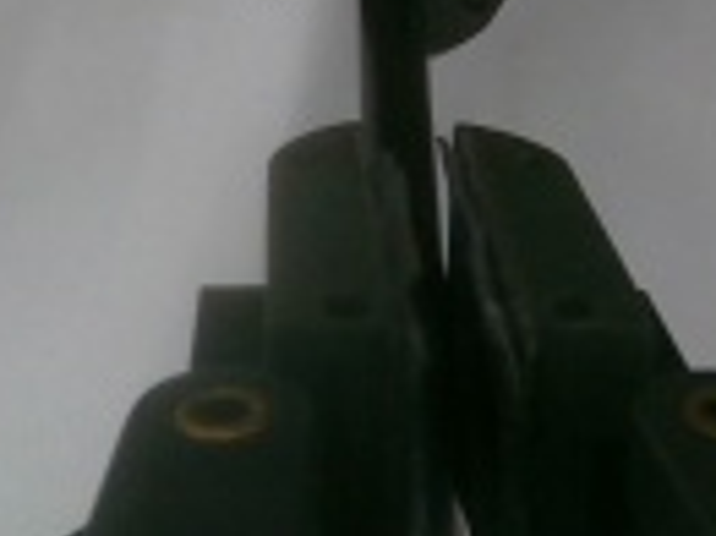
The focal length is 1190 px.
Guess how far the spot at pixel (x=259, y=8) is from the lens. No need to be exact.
That's 21 cm.
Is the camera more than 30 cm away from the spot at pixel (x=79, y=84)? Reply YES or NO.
NO
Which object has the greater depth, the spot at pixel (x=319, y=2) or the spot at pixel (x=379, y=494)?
It's the spot at pixel (x=319, y=2).
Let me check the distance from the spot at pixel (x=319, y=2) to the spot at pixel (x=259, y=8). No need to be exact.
It comes to 1 cm.
